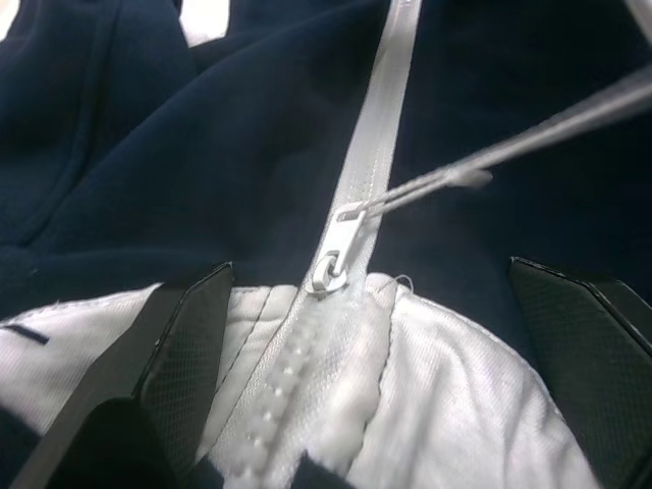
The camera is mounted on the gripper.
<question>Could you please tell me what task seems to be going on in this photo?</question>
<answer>A zipper on a piece of dark blue and white fabric seems to be being opened or closed.</answer>
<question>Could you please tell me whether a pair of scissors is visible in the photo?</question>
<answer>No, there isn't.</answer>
<question>the depth at the small metal slider at 334,254? A rough figure will do. Use a full sentence.</question>
<answer>The depth of the small metal slider at 334,254 is 10 centimetres.</answer>
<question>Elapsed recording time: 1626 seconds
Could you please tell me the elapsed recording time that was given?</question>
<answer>The elapsed recording time is 1626 seconds.</answer>
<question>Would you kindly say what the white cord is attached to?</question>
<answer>The white cord is attached to the pull tab of the white zipper.</answer>
